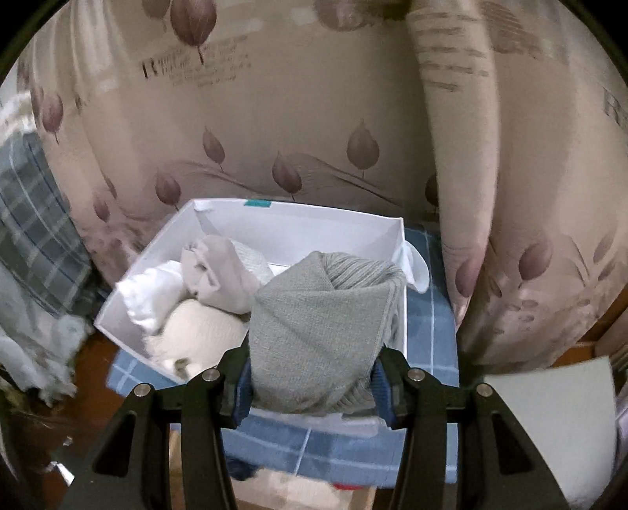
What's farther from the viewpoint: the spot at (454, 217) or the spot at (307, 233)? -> spot at (307, 233)
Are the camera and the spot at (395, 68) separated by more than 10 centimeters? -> Yes
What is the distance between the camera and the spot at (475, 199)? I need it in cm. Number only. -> 19.2
